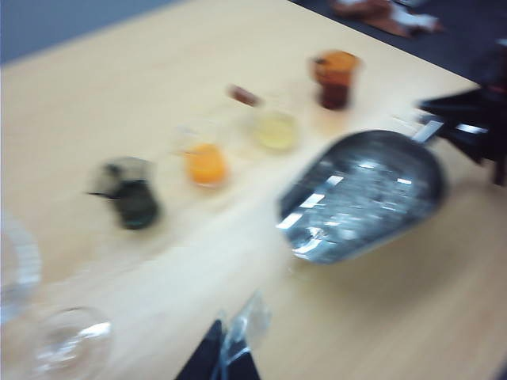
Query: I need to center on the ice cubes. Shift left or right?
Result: right
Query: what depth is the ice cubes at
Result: around 34.1cm
